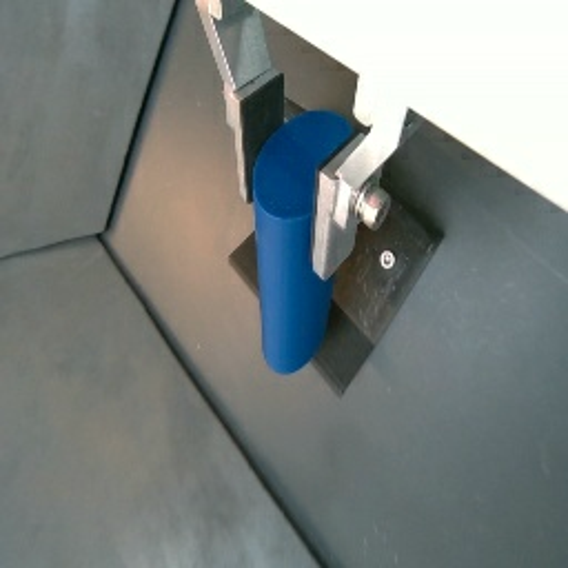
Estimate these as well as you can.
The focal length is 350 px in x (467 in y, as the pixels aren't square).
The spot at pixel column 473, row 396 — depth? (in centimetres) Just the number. 23.7
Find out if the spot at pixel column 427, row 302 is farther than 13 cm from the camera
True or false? True.
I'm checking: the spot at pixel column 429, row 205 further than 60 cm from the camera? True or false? False.
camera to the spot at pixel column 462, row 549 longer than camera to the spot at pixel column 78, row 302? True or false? False.
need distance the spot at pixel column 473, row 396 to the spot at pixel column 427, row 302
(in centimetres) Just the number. 5.7
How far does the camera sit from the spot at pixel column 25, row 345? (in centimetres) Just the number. 36.3
